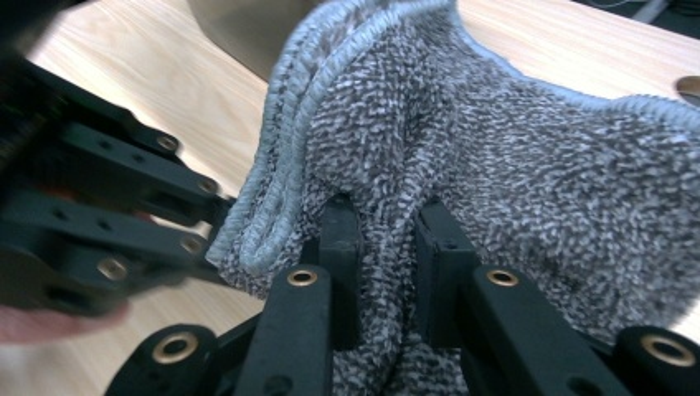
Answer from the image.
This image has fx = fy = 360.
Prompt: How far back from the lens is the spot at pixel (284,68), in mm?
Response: Approximately 96 millimeters.

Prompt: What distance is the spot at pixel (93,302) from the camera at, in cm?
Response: Somewhere near 9.5 centimeters.

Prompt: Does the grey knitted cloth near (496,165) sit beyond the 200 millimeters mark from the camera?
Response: Nope.

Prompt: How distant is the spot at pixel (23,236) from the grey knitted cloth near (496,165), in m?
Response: Around 0.136 meters, point to point.

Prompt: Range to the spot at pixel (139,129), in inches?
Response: Somewhere near 5.1 inches.

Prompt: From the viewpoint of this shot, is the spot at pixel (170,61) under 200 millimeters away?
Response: Nope.

